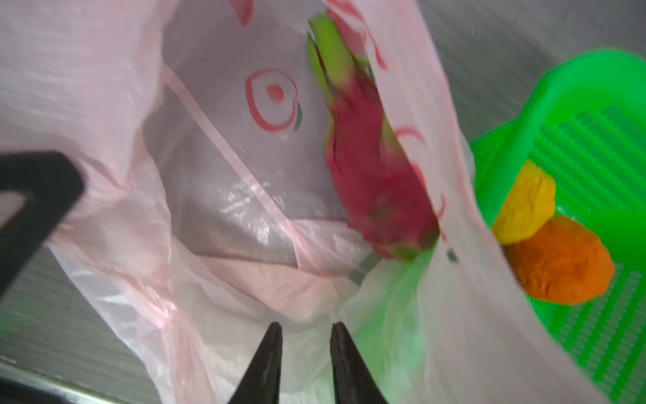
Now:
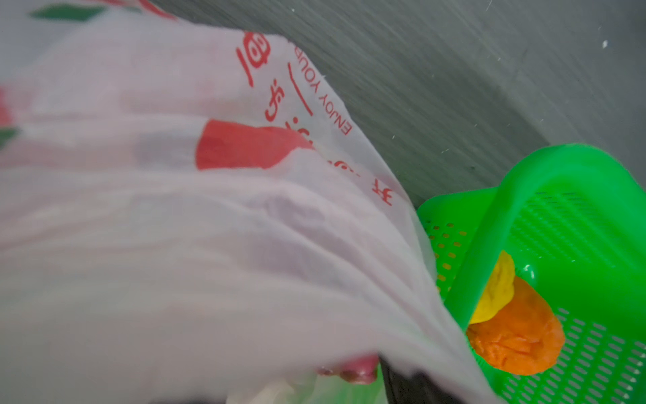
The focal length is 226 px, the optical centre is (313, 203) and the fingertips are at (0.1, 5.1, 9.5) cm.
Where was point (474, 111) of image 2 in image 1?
[514, 65]
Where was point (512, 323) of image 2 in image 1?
[556, 245]
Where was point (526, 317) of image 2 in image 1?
[570, 240]
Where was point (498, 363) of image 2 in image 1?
[541, 291]
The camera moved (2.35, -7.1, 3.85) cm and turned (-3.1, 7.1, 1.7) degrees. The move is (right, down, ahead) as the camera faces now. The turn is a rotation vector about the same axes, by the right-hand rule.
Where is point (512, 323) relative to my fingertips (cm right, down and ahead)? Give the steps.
Same point in image 1: (556, 245)
Lens distortion: small
With the camera's turn undone = (556, 245) rotated by (3.1, -7.1, -1.7) degrees = (502, 223)
Parallax in y = 223 - 323 = -100 px
Pixels from centre = 223 - 203 = 20 px
Depth = (focal length * move down - pixels from centre * move ahead) / parallax = (226 * (-7.1) - 20 * 3.85) / (-100) = (-1604.6 - 77) / (-100) = -1681.6 / (-100) = 16.8 cm
Right of the camera ~ 14.9 cm
Down from the camera ~ 8.4 cm
Offset = (right, down, depth) - fingertips = (14.9, 8.4, 16.8) - (0.1, 5.1, 9.5) = (14.8, 3.3, 7.3) cm
Between the fingers? no
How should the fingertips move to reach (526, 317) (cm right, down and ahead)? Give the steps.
Same point in image 1: (570, 240)
Lens distortion: small
With the camera's turn undone = (570, 240) rotated by (3.1, -7.1, -1.7) degrees = (513, 218)
Parallax in y = 218 - 317 = -99 px
Pixels from centre = 218 - 203 = 15 px
Depth = (focal length * move down - pixels from centre * move ahead) / parallax = (226 * (-7.1) - 15 * 3.85) / (-99) = (-1604.6 - 57.75) / (-99) = -1662.35 / (-99) = 16.8 cm
Right of the camera ~ 15.9 cm
Down from the camera ~ 7.9 cm
Offset = (right, down, depth) - fingertips = (15.9, 7.9, 16.8) - (0.1, 5.1, 9.5) = (15.8, 2.8, 7.3) cm
Between the fingers? no
